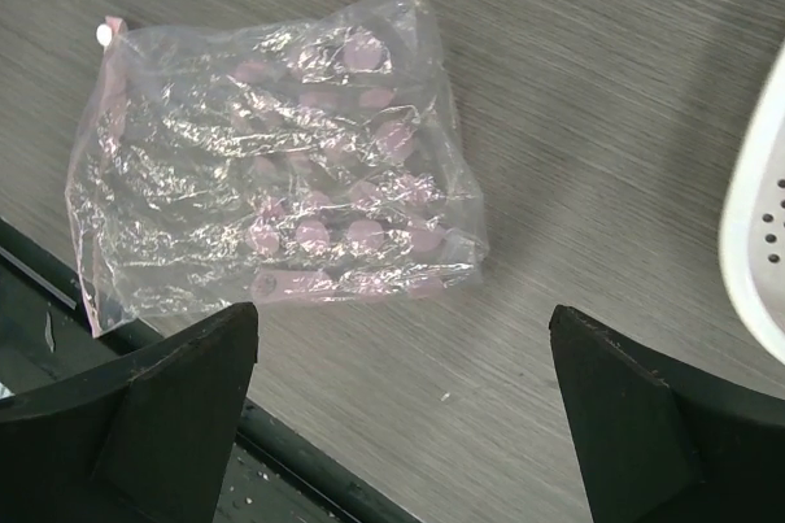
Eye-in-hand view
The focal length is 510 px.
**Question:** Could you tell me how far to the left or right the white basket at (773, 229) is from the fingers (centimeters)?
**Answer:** 21.6 cm to the right

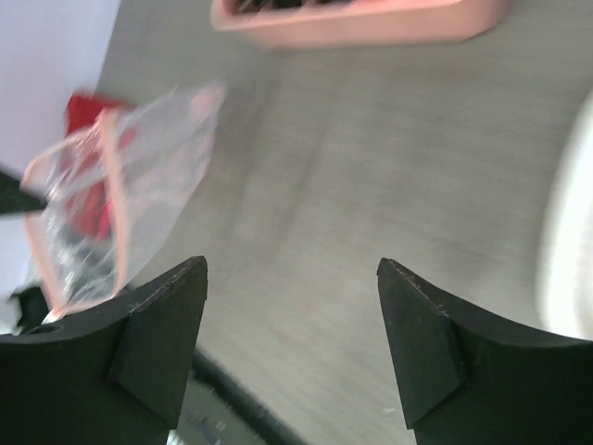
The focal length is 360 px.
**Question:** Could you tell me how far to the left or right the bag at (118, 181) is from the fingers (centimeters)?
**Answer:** 12.8 cm to the left

